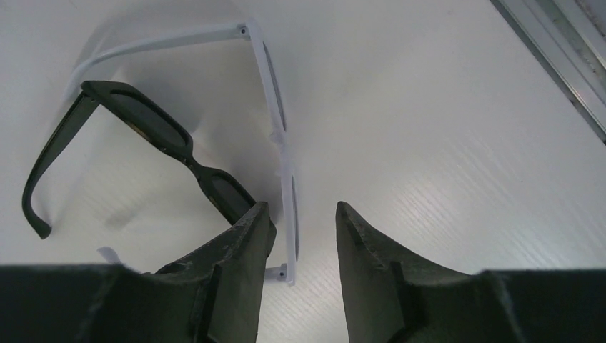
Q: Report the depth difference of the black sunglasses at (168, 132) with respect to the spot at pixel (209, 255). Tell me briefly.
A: Around 0.101 metres deeper.
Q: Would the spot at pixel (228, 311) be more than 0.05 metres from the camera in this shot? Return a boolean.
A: True
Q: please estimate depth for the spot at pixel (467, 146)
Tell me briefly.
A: The spot at pixel (467, 146) sits about 0.199 metres away.
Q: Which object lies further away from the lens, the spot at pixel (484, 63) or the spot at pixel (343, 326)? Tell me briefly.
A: Farther: the spot at pixel (343, 326)
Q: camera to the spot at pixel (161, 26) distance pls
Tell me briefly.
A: Close to 0.193 metres.
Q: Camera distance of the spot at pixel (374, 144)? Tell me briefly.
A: About 0.203 metres from the camera.
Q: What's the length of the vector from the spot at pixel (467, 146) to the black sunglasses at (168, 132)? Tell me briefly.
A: I get 0.188 metres.
